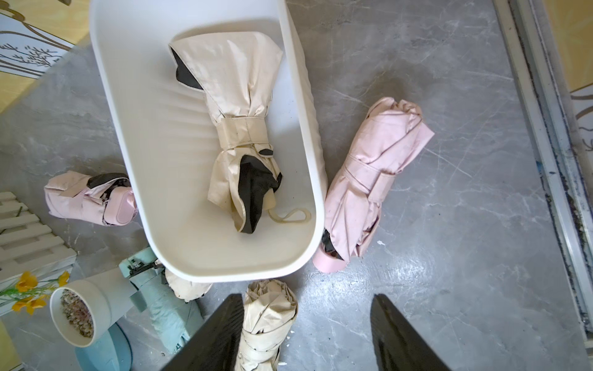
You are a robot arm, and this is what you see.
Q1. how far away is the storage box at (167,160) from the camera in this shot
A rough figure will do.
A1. Measured from the camera, the storage box at (167,160) is 21 centimetres away.

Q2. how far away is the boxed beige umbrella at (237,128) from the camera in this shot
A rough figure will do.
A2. Measured from the camera, the boxed beige umbrella at (237,128) is 23 centimetres away.

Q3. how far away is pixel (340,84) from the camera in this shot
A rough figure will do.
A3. Measured from the camera, pixel (340,84) is 26 centimetres away.

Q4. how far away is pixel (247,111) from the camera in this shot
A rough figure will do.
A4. Measured from the camera, pixel (247,111) is 23 centimetres away.

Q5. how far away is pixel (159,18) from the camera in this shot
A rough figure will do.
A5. Measured from the camera, pixel (159,18) is 20 centimetres away.

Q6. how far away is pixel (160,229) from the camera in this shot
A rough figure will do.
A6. Measured from the camera, pixel (160,229) is 19 centimetres away.

